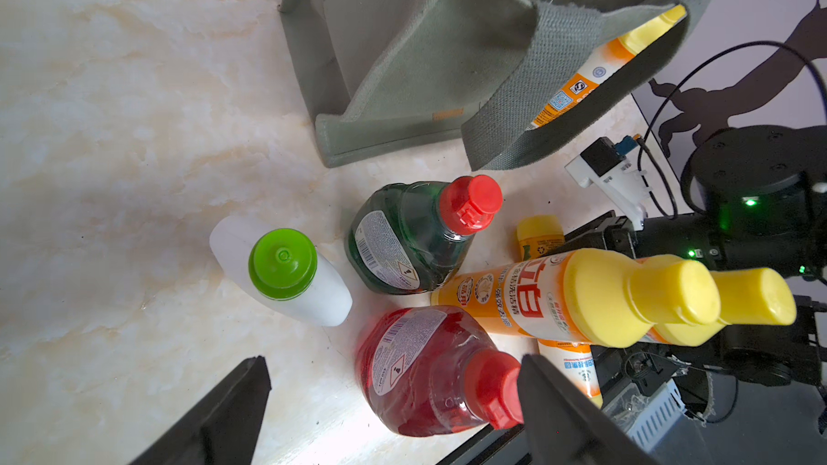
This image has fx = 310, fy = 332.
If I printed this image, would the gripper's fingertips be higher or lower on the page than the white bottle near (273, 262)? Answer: Lower.
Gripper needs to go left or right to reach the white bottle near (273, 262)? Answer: Left.
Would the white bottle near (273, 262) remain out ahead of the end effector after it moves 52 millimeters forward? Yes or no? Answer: No.
